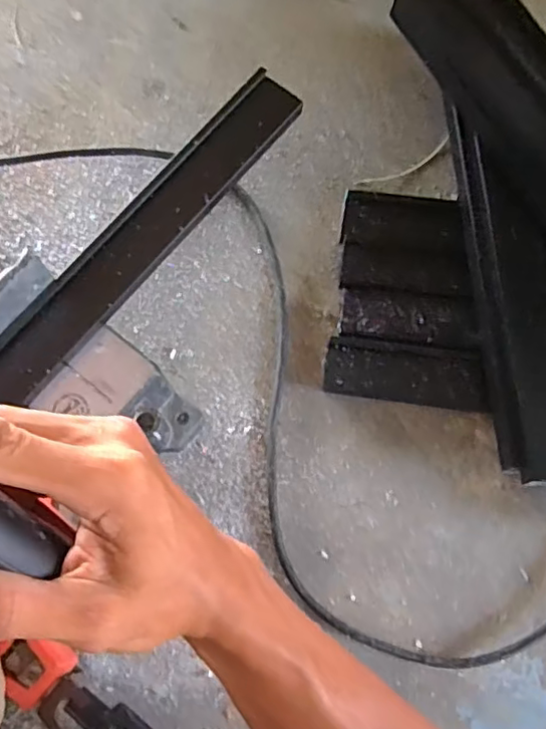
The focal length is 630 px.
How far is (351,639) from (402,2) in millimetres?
529

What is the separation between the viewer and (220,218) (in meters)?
0.590

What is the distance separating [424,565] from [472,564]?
0.126ft

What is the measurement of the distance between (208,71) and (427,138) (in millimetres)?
221

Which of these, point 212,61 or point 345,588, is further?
point 212,61

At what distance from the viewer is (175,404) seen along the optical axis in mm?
518

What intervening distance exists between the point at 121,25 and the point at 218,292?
301 mm

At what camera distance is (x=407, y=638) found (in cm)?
48.2

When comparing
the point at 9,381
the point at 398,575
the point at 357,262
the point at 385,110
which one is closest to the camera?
the point at 9,381

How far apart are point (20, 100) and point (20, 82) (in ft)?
0.065

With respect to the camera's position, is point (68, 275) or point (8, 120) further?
point (8, 120)

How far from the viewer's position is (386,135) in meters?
0.629

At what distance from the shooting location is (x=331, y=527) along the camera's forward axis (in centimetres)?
51.1

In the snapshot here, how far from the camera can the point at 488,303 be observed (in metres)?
0.535

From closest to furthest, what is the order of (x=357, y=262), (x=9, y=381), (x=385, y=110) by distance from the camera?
(x=9, y=381), (x=357, y=262), (x=385, y=110)

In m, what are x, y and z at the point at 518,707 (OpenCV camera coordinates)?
(0.187, 0.263, 0.473)

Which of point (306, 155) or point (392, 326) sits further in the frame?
point (306, 155)

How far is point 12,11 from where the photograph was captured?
648 millimetres

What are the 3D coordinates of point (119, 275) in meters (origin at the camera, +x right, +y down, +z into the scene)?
(-0.117, -0.066, 0.476)

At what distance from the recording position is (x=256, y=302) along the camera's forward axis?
569 millimetres

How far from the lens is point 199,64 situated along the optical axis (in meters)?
0.640

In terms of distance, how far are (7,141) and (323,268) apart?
1.082 feet

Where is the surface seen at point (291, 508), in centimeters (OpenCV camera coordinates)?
(1.5, 12.0, 51.4)
